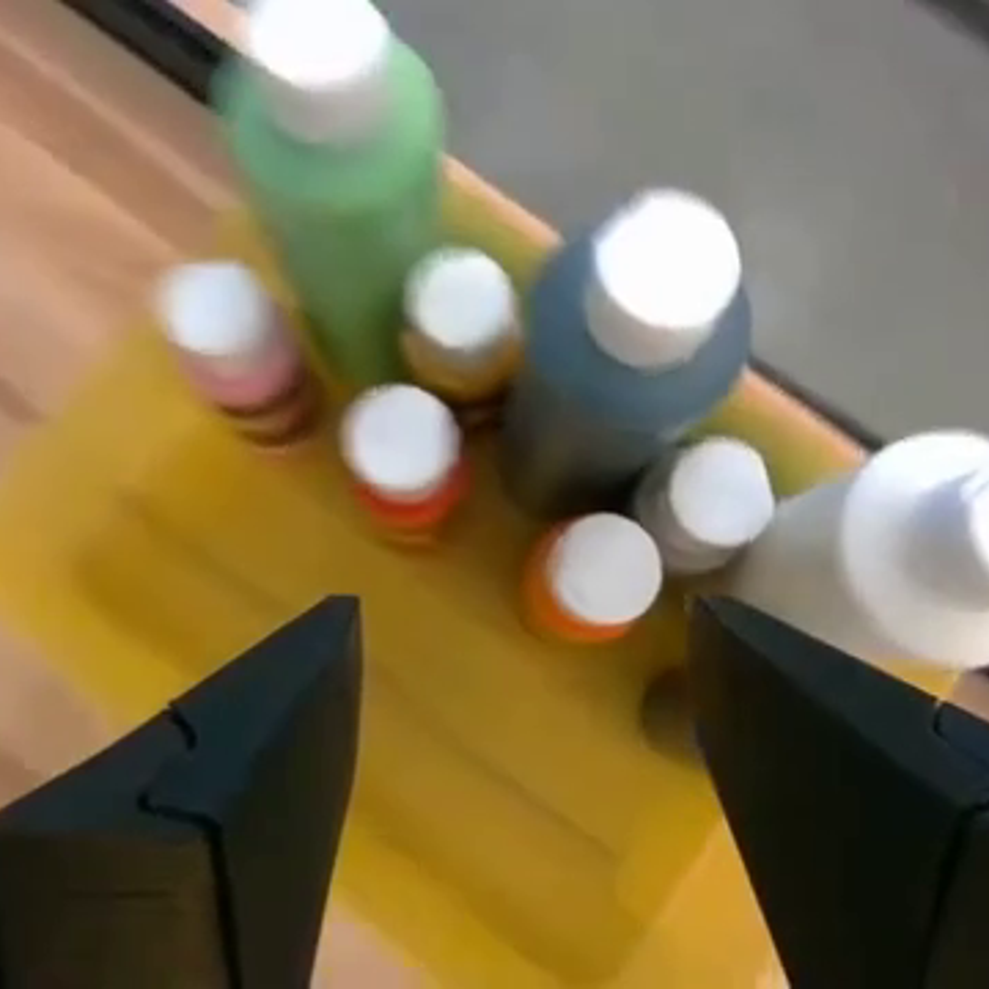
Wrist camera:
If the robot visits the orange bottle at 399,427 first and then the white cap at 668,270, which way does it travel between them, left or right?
Right
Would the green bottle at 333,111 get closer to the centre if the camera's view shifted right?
No
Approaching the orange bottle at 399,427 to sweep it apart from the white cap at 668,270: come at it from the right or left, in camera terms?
Right
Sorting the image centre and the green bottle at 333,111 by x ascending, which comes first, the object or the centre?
The object
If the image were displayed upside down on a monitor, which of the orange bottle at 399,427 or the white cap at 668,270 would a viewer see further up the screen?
The orange bottle
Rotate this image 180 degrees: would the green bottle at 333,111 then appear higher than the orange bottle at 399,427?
No
